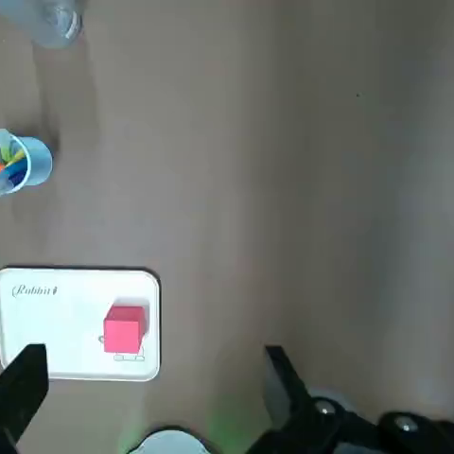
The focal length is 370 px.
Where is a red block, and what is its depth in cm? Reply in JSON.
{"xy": [125, 321], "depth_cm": 61.9}
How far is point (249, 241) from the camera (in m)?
0.644
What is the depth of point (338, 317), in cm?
66.6
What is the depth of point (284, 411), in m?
0.110
